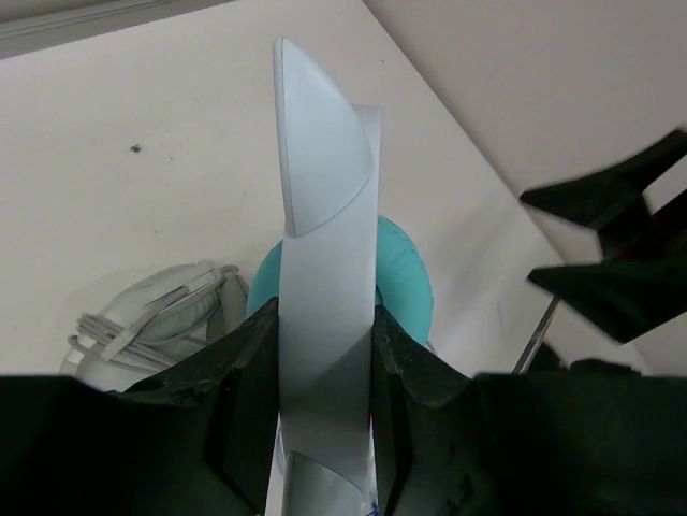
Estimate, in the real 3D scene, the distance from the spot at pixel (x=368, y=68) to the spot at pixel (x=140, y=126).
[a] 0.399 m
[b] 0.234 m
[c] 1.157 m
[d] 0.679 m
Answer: a
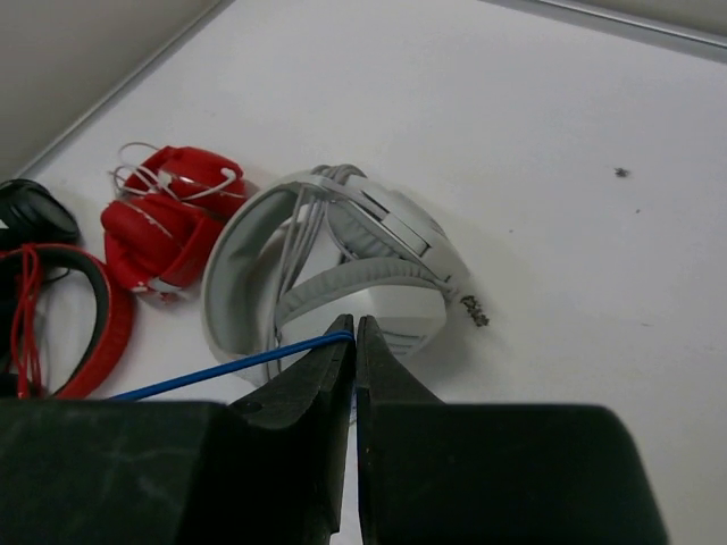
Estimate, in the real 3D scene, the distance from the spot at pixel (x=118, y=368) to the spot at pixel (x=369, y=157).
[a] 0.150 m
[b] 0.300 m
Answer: b
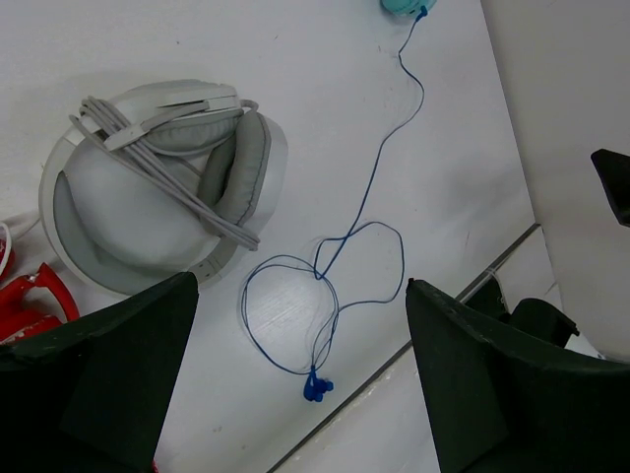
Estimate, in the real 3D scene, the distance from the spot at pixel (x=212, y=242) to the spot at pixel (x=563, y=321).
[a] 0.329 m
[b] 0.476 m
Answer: b
